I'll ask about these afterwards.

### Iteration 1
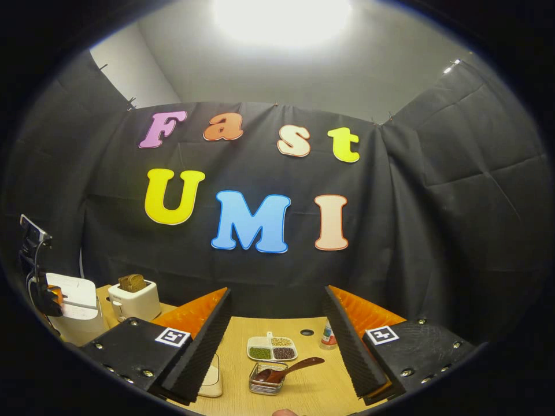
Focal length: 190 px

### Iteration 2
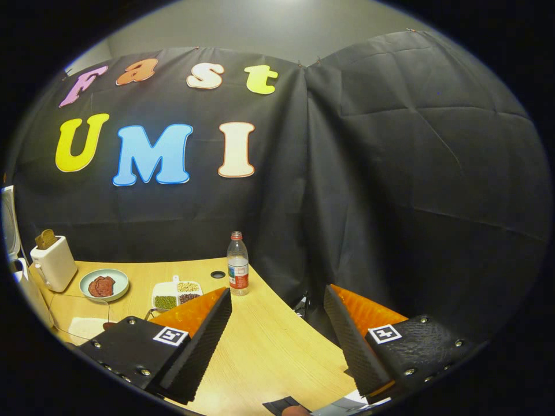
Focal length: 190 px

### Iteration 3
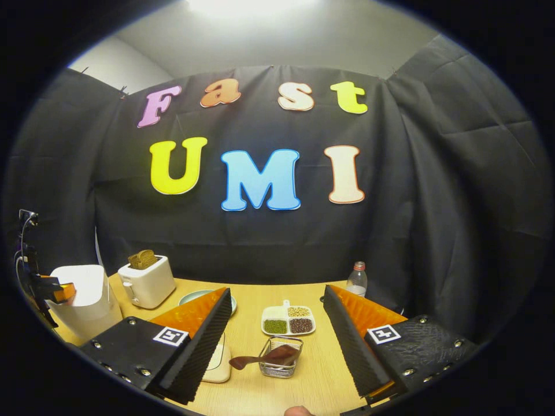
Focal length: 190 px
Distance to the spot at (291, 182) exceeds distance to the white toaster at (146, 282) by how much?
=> Approx. 32.3 centimeters
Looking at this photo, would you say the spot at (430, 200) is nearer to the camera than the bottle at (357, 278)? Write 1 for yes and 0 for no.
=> 0
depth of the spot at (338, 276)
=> Approx. 77.8 centimeters
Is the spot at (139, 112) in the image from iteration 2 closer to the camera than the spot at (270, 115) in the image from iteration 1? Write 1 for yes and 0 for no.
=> 1
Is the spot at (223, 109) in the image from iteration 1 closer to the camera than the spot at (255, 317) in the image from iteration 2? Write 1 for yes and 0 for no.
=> 0
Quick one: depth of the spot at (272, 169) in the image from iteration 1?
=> Approx. 90.6 centimeters
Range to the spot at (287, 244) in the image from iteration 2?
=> Approx. 84.4 centimeters
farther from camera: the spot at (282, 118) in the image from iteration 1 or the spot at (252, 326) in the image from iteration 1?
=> The spot at (282, 118) in the image from iteration 1
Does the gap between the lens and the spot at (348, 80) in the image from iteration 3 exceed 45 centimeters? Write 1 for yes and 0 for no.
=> 1
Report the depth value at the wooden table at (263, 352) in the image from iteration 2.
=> Approx. 27.4 centimeters
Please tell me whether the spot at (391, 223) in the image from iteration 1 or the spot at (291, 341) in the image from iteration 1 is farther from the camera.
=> The spot at (391, 223) in the image from iteration 1
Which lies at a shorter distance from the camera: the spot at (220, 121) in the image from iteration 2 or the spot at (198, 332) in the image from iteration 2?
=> The spot at (198, 332) in the image from iteration 2
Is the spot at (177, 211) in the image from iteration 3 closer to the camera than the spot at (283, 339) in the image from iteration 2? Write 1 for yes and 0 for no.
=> 0
